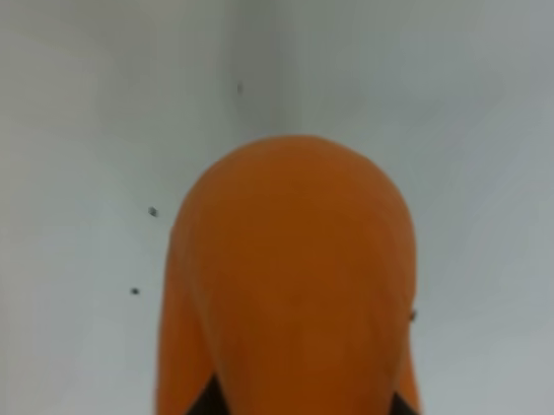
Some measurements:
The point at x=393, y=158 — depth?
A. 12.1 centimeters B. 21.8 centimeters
B
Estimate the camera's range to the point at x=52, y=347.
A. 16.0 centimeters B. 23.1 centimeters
B
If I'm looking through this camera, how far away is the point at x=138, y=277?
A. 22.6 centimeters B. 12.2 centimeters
A
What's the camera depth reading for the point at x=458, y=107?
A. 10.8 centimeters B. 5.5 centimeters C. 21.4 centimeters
C
